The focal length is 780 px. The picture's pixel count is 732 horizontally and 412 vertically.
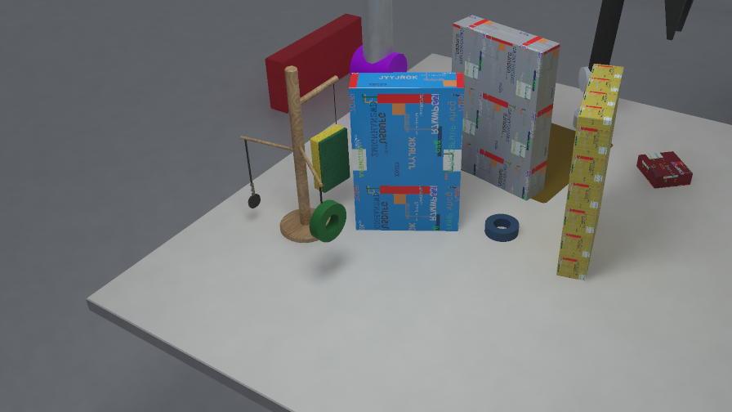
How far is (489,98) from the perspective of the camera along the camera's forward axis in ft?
4.955

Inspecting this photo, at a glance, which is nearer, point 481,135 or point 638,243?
point 638,243

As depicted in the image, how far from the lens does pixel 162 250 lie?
1466 millimetres

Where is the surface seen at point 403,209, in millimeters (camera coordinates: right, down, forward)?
(69, 7, 1461)

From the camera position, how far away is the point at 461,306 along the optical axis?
131.2cm

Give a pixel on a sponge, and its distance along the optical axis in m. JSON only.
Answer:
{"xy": [331, 157], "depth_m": 1.443}

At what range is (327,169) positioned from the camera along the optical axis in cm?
144.8

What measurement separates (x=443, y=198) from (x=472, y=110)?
0.732 feet

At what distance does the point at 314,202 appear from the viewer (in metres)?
1.578

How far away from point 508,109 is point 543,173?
162 mm

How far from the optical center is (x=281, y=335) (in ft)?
4.166

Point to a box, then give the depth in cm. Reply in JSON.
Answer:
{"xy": [589, 169], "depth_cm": 123.1}

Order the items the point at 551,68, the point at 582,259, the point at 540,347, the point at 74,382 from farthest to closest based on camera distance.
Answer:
the point at 74,382
the point at 551,68
the point at 582,259
the point at 540,347

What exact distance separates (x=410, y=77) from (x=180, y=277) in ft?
1.770

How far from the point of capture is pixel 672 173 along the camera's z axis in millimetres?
1566

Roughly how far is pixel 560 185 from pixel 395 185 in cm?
38.1

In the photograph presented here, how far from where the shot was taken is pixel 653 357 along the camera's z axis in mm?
1202

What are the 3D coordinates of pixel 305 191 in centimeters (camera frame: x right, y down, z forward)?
(-11.3, -2.6, 144.9)
